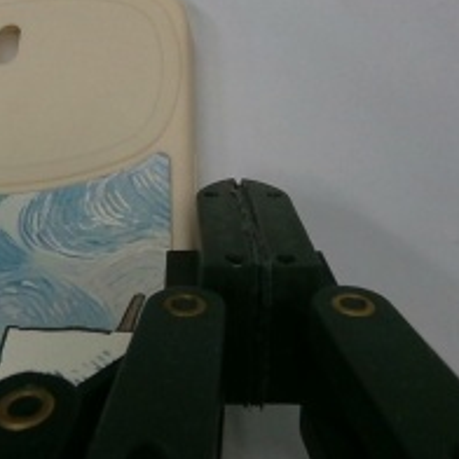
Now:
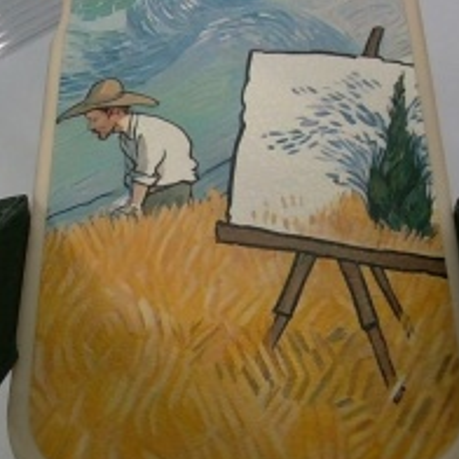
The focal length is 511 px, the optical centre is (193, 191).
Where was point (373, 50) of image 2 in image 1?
moved
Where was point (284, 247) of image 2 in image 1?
out of view
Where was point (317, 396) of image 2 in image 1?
out of view
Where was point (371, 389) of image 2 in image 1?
out of view
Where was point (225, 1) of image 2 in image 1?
moved
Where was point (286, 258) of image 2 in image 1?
out of view
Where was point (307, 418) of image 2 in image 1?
out of view
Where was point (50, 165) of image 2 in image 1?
moved
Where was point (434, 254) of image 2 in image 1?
out of view
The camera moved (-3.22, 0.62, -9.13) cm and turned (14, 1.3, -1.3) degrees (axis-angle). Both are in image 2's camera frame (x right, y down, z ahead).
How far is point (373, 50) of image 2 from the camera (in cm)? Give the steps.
Same point in image 1: it moved, so can't triangulate
Estimated depth ≈ 9.3 cm
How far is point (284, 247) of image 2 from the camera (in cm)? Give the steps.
Same point in image 1: out of view, so can't triangulate
Estimated depth ≈ 8.3 cm
